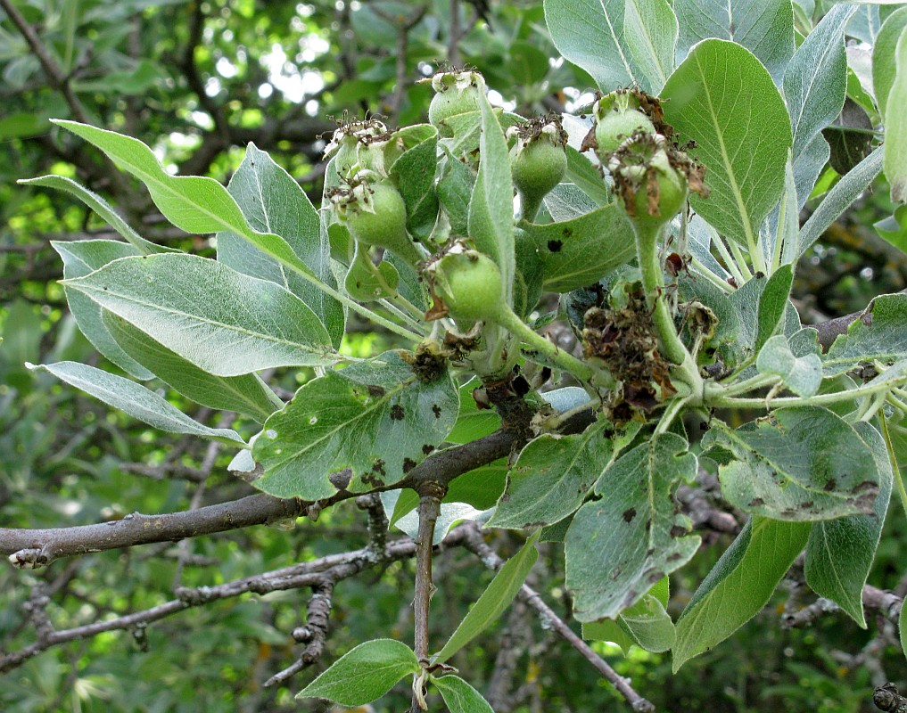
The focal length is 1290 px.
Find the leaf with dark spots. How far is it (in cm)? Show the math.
Location: (355, 429)
Edges: (255, 483), (455, 387)
Span in pixels = √((455 - 255)² + (483 - 387)²) = 222 px
True span ≈ 4.6 cm
Depth = focal length · true span / span in pixels = 1290 · 4.6 / 222 = 26.7 cm
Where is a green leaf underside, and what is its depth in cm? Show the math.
Location: (210, 312)
Edges: (66, 282), (335, 355)
Span in pixels = √((335 - 66)² + (355 - 282)²) = 279 px
True span ≈ 5.7 cm
Depth = focal length · true span / span in pixels = 1290 · 5.7 / 279 = 26.4 cm
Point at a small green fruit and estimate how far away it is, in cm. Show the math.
Location: (375, 216)
Edges: (350, 188), (418, 260)
Span in pixels = √((418 - 350)² + (260 - 188)²) = 99 px
True span ≈ 2.0 cm
Depth = focal length · true span / span in pixels = 1290 · 2.0 / 99 = 26.1 cm
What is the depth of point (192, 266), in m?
0.27
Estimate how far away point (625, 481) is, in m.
0.26
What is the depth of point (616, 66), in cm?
31.0
